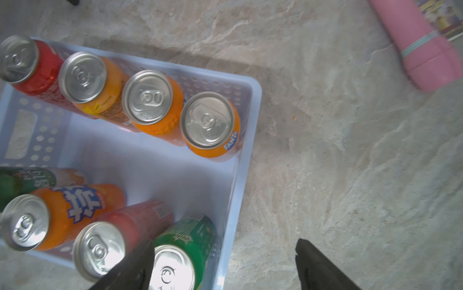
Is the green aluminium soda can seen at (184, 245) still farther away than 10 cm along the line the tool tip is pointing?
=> no
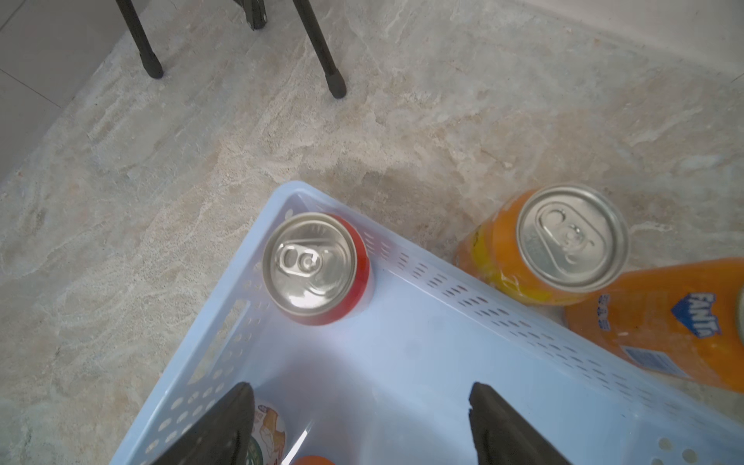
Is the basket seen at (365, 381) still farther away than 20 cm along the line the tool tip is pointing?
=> no
